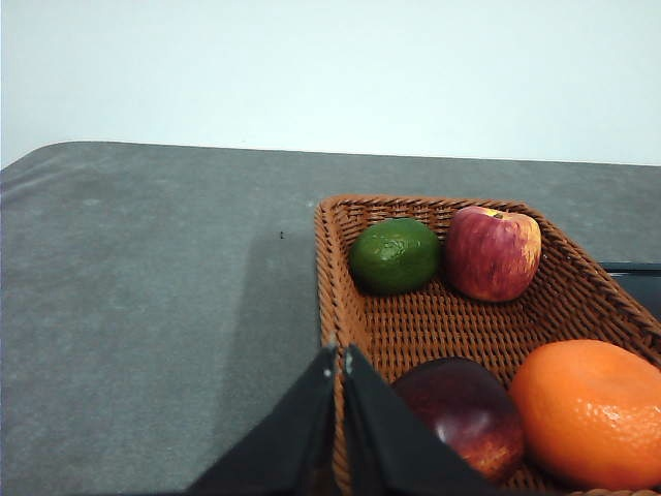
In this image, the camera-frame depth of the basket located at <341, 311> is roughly 25.9 cm.
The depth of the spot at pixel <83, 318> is 34.1 cm.
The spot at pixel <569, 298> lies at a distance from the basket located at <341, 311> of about 17.7 cm.
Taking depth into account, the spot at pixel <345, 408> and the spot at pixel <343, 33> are 64.7 cm apart.
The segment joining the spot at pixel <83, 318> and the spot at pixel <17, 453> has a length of 11.5 cm.
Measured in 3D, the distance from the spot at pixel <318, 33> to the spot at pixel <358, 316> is 48.1 cm.
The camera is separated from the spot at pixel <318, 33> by 65.7 cm.
